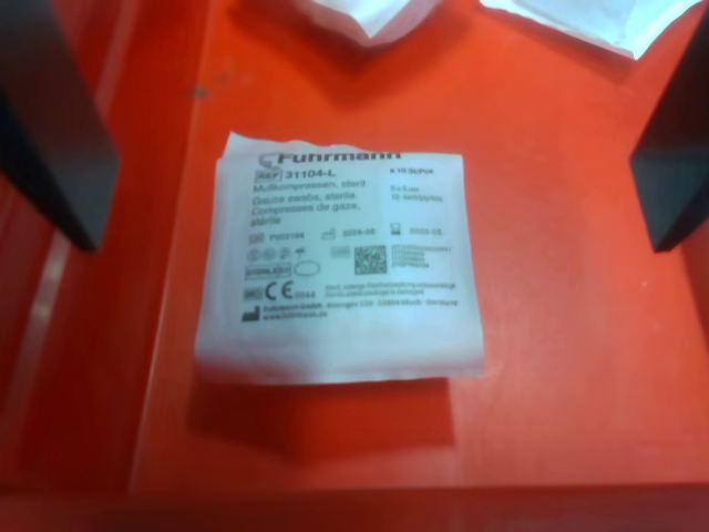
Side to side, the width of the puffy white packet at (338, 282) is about 6.9 centimeters.
